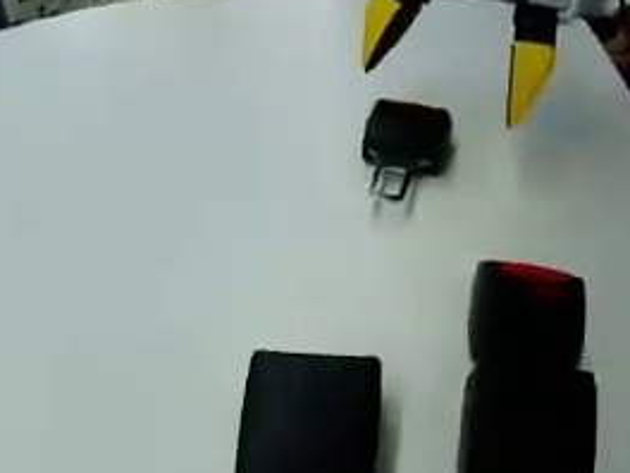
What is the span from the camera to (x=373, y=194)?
282mm

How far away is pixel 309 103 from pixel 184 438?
247mm

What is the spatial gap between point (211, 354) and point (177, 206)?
4.05 inches

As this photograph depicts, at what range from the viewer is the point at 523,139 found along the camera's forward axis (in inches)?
12.59

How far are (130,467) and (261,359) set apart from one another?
0.073 meters

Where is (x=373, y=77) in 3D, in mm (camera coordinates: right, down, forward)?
(45, -125, 381)

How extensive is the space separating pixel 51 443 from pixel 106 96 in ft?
0.985

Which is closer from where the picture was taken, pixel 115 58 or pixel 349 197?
pixel 349 197

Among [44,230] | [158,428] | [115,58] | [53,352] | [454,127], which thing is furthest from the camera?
[115,58]

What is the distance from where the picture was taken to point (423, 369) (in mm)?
205

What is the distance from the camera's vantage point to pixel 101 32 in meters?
0.527

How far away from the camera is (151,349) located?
0.711ft

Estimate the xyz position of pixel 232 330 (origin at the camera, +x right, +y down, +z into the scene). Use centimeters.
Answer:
(-3.7, 4.2, 22.3)

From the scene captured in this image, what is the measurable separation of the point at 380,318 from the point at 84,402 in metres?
0.139

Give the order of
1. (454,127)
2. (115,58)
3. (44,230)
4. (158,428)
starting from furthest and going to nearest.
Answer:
(115,58), (454,127), (44,230), (158,428)

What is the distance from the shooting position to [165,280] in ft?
0.802

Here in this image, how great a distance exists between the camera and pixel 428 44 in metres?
0.427

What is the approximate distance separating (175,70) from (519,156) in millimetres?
286

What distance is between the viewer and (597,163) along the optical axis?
30.3cm

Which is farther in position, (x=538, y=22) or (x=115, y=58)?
(x=115, y=58)

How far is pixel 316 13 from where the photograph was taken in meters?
0.493

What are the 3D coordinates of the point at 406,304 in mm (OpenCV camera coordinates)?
(42, 31, 229)

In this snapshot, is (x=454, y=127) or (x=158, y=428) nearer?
(x=158, y=428)
